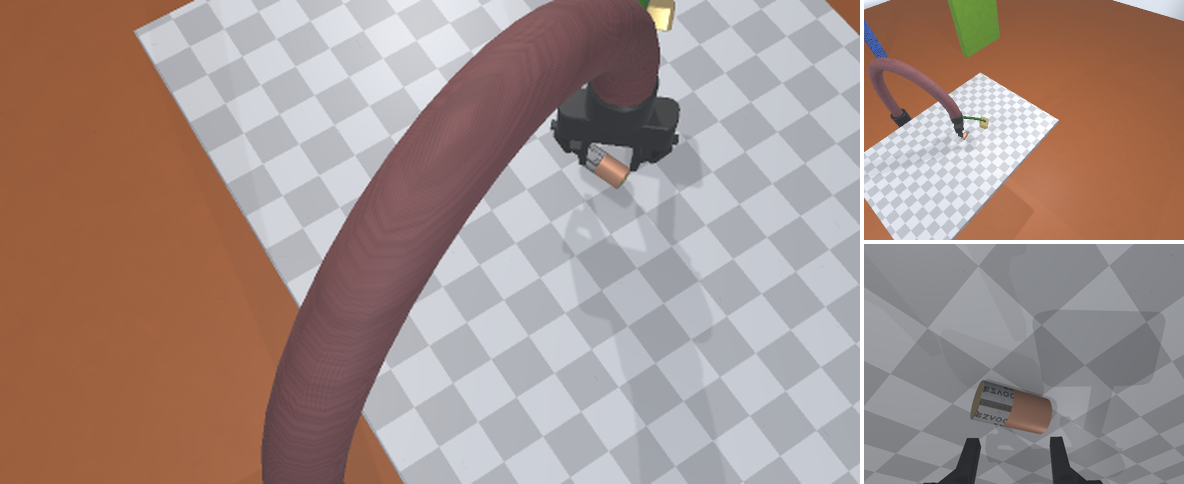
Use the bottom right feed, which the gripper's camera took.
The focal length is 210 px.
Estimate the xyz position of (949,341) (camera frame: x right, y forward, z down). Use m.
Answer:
(-0.044, 0.122, -0.013)

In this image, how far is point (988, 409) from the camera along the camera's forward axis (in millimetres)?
125

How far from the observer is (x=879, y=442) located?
18.0 cm

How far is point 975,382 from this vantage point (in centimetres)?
14.4

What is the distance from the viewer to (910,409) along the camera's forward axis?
15.6 cm

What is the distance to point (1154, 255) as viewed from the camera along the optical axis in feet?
0.327

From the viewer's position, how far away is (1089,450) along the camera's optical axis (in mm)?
216

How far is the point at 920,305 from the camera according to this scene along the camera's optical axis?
0.107 m

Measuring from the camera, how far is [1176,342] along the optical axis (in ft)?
0.440

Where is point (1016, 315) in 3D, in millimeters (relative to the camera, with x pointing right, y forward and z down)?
(-4, 114, -27)

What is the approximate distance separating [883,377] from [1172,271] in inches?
7.02

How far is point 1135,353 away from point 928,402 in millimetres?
149

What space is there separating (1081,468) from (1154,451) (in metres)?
0.082

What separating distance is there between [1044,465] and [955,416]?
12.3 cm

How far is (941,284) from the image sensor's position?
0.333 ft

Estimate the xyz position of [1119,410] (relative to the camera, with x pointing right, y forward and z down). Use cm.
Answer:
(8.2, 17.7, 4.0)
